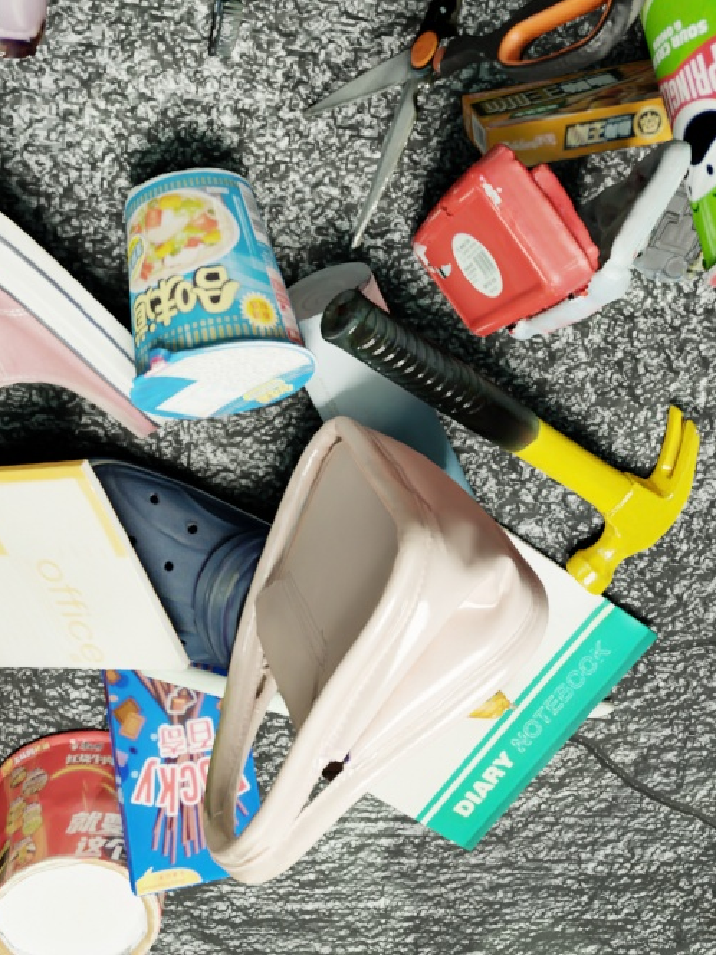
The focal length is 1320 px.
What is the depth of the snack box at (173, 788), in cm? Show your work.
Edges: (134, 671), (167, 891)
Real span ≈ 14.0 cm
Span in the image = √((167 - 134)² + (891 - 671)²) = 222 px
Depth = focal length × real span / span in the image = 1320 × 14.0 / 222 = 83.2 cm
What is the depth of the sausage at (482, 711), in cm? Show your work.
Edges: (268, 710), (512, 705)
Real span ≈ 16.1 cm
Span in the image = √((512 - 268)² + (710 - 705)²) = 244 px
Depth = focal length × real span / span in the image = 1320 × 16.1 / 244 = 87.1 cm
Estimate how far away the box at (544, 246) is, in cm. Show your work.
Edges: (412, 239), (651, 238)
Real span ≈ 12.1 cm
Span in the image = √((651 - 412)² + (239 - 238)²) = 239 px
Depth = focal length × real span / span in the image = 1320 × 12.1 / 239 = 66.8 cm
